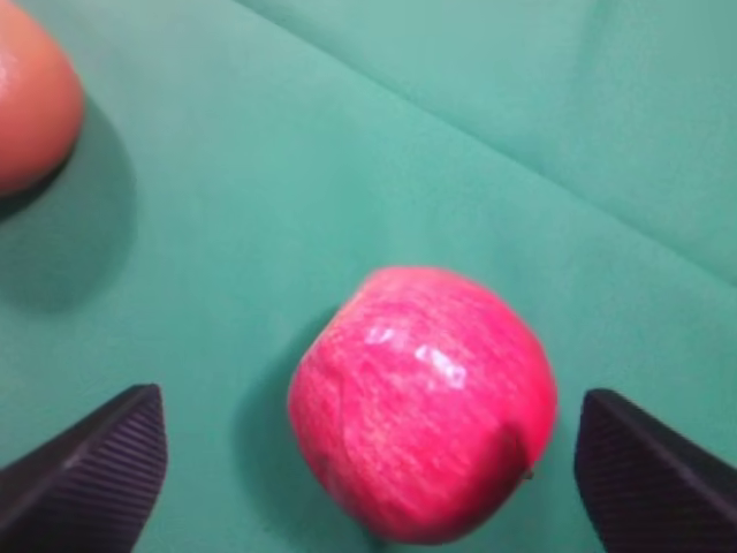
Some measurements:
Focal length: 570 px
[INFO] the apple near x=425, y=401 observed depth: 14.3 cm.
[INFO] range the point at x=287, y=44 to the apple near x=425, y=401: 16.2 cm.
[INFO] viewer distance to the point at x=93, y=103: 23.5 cm.
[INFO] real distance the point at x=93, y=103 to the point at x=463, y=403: 19.3 cm.
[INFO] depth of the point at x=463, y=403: 14.4 cm.
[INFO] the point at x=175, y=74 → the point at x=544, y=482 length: 21.6 cm.
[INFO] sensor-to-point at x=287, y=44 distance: 23.4 cm.
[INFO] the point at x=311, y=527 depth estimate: 21.5 cm.
